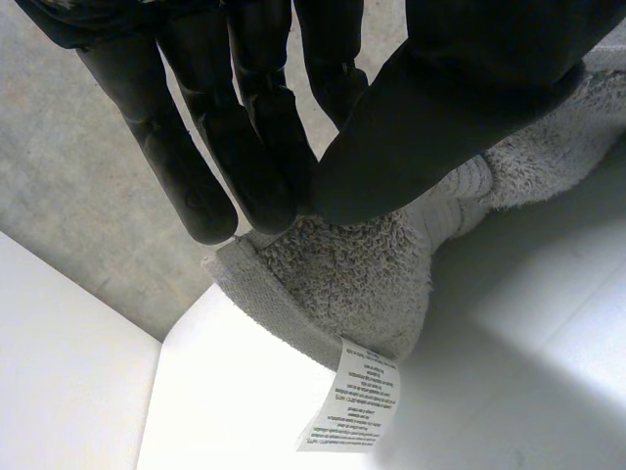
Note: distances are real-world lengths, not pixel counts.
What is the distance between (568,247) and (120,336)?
609mm

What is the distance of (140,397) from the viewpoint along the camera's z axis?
20.41 inches

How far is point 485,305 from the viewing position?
20.2cm

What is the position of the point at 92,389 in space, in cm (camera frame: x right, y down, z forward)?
(-27.4, 18.7, 47.1)

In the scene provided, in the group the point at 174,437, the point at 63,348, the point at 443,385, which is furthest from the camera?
the point at 63,348

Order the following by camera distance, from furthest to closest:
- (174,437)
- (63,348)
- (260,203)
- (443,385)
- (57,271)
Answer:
(57,271)
(63,348)
(174,437)
(443,385)
(260,203)

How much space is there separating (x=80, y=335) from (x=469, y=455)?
541mm

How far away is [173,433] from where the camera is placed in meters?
0.403

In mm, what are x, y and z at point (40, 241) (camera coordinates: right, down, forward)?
(-431, 5, 600)

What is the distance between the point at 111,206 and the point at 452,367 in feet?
1.939

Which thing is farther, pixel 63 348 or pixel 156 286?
pixel 156 286

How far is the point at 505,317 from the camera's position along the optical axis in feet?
0.622

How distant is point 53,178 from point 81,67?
172 mm

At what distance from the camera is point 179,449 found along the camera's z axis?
367 millimetres

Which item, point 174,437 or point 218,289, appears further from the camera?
point 218,289

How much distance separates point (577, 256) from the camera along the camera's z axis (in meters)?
0.187

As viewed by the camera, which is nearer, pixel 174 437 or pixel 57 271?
pixel 174 437

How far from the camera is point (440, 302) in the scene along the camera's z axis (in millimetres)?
224

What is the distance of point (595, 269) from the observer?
0.175 metres

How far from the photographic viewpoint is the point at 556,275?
0.612ft

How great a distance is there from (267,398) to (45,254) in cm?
49.7

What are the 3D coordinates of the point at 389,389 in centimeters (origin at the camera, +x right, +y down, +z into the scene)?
(3.8, 7.5, 18.9)

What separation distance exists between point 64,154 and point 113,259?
0.591ft
